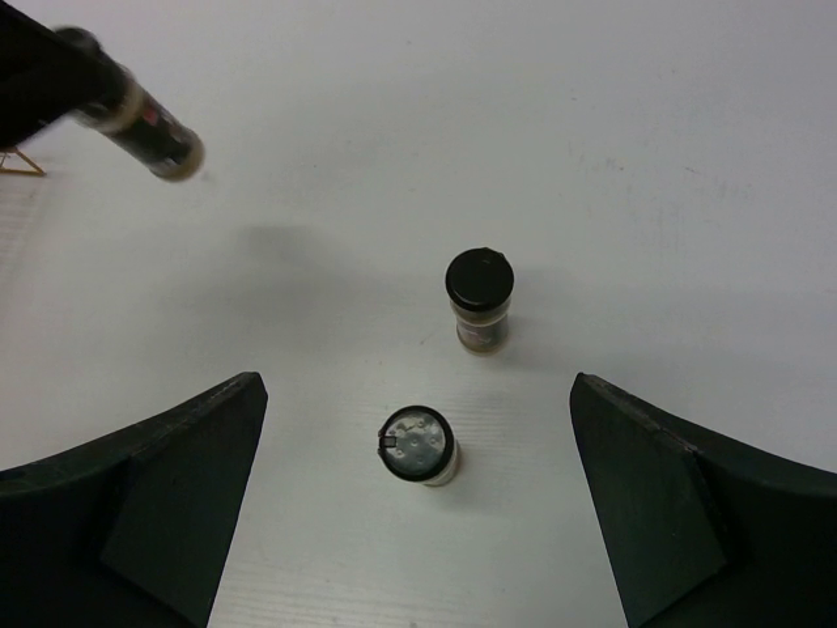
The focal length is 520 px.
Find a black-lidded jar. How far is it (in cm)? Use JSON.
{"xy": [480, 275], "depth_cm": 30.5}
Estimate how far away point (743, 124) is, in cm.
43.2
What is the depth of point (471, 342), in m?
0.374
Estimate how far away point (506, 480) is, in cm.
35.9
